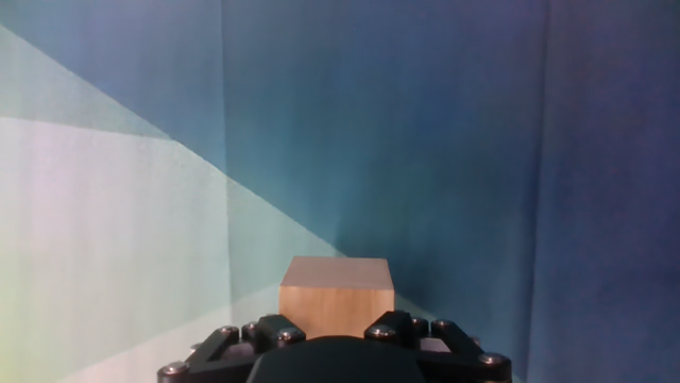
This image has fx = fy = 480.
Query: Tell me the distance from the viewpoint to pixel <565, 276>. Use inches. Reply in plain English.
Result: The distance between the lens and pixel <565, 276> is 12.6 in.
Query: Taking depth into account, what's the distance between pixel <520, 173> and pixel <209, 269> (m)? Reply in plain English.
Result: The distance of pixel <520, 173> from pixel <209, 269> is about 0.215 m.
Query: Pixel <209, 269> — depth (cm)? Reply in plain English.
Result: The distance between the lens and pixel <209, 269> is 32.6 cm.
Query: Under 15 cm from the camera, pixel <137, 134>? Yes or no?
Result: no
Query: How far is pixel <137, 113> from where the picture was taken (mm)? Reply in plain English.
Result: The distance between the lens and pixel <137, 113> is 314 mm.
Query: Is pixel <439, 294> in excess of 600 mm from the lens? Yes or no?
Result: no
